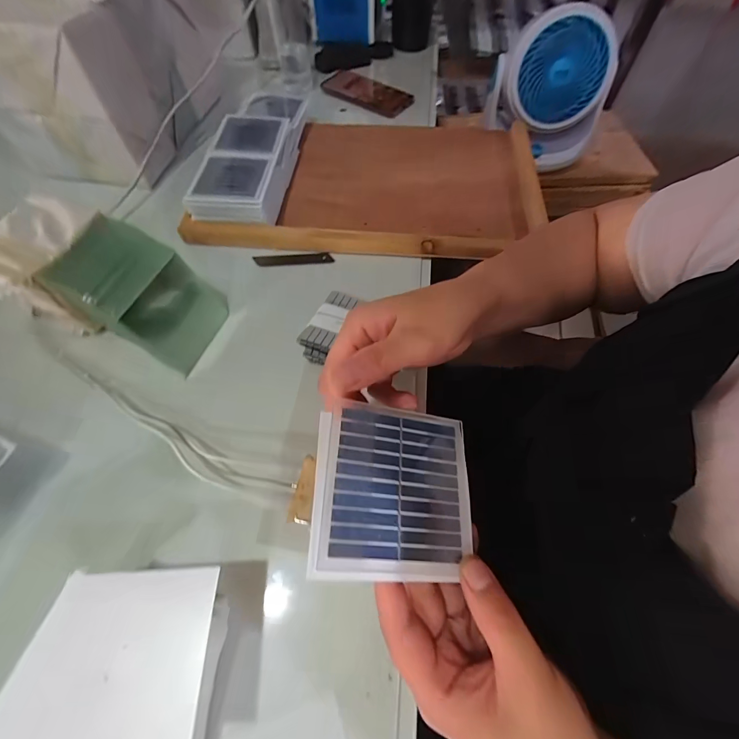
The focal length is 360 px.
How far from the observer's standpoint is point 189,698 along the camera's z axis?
0.208 meters

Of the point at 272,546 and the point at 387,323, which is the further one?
the point at 272,546

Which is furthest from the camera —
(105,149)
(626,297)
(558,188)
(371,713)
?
(558,188)

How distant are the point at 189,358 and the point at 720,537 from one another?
43.1 cm

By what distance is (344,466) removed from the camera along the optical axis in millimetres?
200

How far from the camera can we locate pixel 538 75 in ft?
2.144

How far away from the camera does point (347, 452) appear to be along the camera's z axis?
20.4 centimetres

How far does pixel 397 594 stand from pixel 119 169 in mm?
636

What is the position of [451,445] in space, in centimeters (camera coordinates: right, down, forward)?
(5.3, 4.9, 23.1)

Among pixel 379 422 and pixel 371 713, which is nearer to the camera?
pixel 379 422

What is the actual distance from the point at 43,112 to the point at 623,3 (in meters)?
1.463

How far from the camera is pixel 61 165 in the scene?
0.513 meters

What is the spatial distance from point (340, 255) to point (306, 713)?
1.460 feet

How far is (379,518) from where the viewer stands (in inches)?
7.71

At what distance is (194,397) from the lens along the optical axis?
0.364 m

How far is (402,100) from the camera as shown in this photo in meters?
0.622

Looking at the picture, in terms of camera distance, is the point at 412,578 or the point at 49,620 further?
the point at 49,620

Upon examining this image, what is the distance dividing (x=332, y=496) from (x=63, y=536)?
0.262 m

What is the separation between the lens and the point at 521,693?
0.168m

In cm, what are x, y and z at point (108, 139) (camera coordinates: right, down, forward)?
(-34.5, -30.4, 47.1)

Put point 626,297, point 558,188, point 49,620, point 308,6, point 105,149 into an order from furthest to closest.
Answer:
point 558,188
point 308,6
point 105,149
point 626,297
point 49,620

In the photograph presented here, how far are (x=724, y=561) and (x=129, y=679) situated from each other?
319mm

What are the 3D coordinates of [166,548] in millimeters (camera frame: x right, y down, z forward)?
(-170, 150, 302)
